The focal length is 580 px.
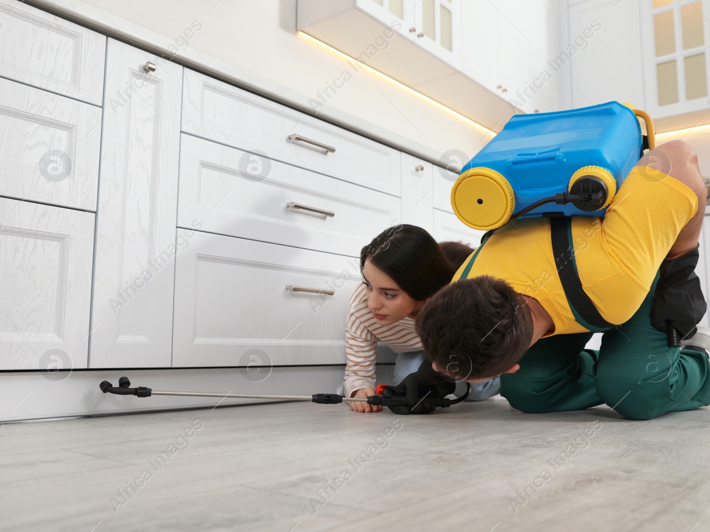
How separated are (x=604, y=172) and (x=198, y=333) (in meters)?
0.93

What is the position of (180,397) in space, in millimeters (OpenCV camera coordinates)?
(-404, 305, 1349)

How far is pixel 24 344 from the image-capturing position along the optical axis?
3.55 feet

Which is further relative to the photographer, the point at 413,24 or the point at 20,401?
the point at 413,24

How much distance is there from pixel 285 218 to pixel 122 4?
2.88 feet

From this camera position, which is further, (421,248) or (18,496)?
(421,248)

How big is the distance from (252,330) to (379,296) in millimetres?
337

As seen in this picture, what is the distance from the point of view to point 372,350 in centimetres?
159

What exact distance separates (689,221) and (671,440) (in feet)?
1.44

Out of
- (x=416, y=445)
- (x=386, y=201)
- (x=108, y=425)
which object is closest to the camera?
(x=416, y=445)

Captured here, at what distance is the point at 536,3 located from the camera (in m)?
3.58

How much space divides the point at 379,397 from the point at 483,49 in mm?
2171

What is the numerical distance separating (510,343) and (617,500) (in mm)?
431

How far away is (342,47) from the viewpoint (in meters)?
2.44

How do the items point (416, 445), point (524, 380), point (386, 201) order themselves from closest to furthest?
1. point (416, 445)
2. point (524, 380)
3. point (386, 201)

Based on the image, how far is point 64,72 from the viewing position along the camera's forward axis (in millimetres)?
1171

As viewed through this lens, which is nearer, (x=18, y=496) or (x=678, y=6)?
(x=18, y=496)

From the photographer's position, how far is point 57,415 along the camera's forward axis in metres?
1.14

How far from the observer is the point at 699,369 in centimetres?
131

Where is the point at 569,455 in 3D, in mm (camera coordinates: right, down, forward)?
(291, 257, 790)

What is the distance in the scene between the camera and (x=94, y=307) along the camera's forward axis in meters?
1.18

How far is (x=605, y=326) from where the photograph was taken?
106cm

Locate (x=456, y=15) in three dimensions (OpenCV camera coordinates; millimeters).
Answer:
(470, -1162, 2705)
